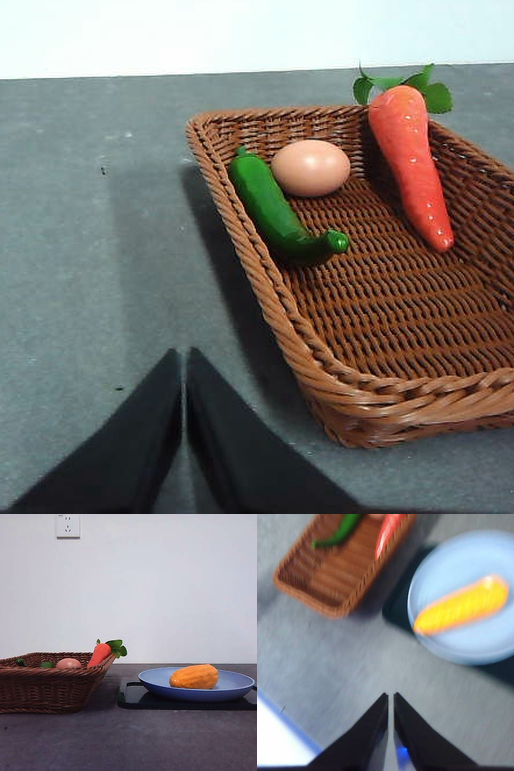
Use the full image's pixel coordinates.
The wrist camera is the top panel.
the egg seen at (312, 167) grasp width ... 5.9 cm
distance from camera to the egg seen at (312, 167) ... 38.7 cm
